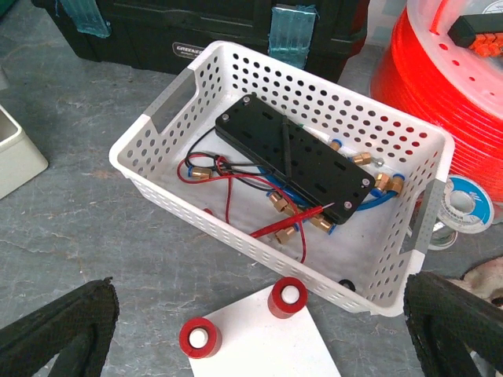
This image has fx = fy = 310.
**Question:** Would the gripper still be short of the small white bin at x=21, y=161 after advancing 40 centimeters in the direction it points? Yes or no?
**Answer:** No.

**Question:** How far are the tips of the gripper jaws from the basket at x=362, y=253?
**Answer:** The basket at x=362, y=253 is 27.5 centimeters away.

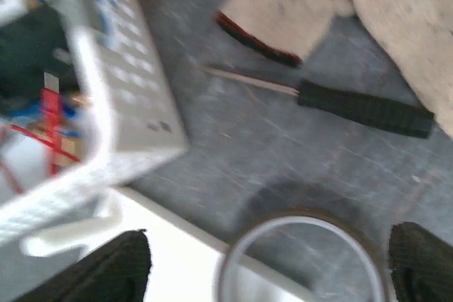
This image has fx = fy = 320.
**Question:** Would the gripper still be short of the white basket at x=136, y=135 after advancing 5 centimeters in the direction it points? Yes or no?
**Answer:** Yes.

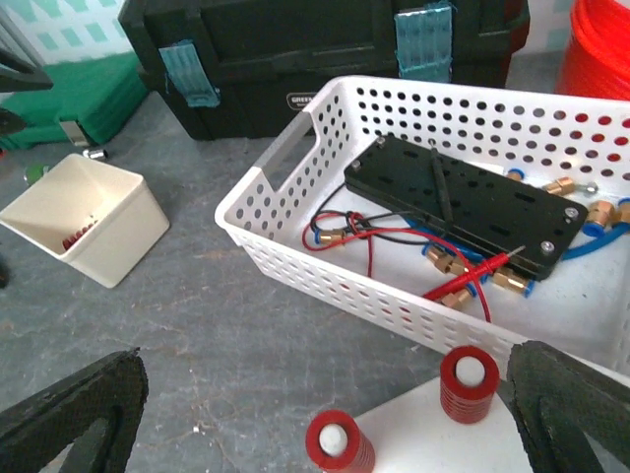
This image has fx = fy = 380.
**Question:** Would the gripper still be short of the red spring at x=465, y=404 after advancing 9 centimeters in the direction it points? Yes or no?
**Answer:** No.

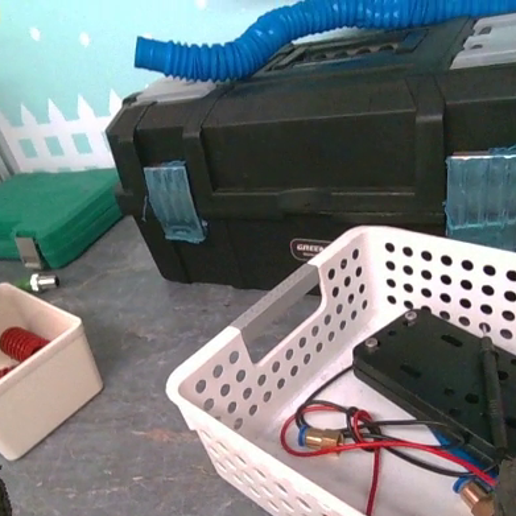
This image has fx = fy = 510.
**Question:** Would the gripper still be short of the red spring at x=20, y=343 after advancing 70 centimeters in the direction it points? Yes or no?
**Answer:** No.

